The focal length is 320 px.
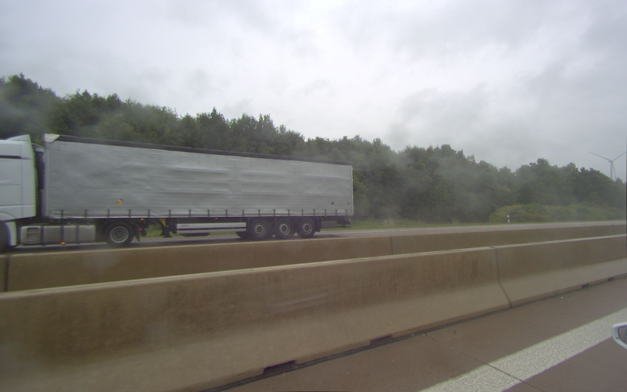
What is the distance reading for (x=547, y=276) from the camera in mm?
5326

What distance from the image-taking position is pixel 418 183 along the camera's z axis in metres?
61.9

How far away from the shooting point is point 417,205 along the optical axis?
205 feet

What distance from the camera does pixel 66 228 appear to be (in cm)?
1167

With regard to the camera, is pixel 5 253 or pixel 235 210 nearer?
pixel 5 253

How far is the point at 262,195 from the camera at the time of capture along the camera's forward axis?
15.6m

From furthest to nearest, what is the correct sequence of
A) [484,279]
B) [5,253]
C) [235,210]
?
[235,210] > [5,253] > [484,279]

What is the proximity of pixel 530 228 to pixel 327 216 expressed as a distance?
10086 millimetres

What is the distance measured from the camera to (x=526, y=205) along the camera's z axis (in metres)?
51.5

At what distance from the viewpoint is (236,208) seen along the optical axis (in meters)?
14.9

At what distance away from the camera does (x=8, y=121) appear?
3529 cm

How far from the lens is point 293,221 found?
16.2 metres

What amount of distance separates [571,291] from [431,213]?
192ft

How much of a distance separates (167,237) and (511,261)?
207 inches

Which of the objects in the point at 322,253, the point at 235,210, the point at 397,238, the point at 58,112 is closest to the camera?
the point at 322,253

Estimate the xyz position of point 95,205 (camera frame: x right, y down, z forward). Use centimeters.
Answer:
(-869, 29, 1267)

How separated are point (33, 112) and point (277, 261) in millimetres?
45305

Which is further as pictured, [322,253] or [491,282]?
[322,253]

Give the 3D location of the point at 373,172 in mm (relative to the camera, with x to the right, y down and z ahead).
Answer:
(3397, -1431, 18830)

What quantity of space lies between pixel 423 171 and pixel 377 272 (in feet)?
209

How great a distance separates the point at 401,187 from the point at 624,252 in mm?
59404

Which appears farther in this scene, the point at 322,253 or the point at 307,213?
the point at 307,213

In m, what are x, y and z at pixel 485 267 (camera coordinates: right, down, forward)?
(2.44, 0.96, 4.63)
